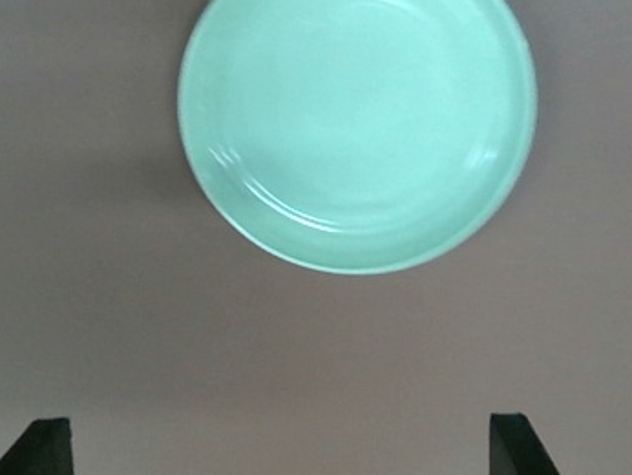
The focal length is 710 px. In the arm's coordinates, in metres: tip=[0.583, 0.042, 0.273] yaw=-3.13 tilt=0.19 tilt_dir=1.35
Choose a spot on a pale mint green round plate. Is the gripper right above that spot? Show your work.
Pale mint green round plate: pixel (357, 99)
Going straight down, the gripper lands at: (324, 135)
Gap right in the picture ≈ 0.018 m
Gap up in the picture ≈ 0.022 m
Picture right, in the arm's axes = (cos(yaw), sin(yaw)) = (cos(-3.13), sin(-3.13)) = (-1.000, -0.012)
Picture up, in the arm's axes = (-sin(yaw), cos(yaw)) = (0.012, -1.000)
Move = gap right × picture right + gap up × picture up = 0.018 × (-1.000, -0.012) + 0.022 × (0.012, -1.000) = (-0.018, -0.022) m
Goal = tip + move = (0.583, 0.042) + (-0.018, -0.022) = (0.565, 0.020) m
Length of the move = √((-0.018)² + (-0.022)²) = 0.028 m
Lined up (within 0.02 m)? 0.028 ≥ 0.02, so no
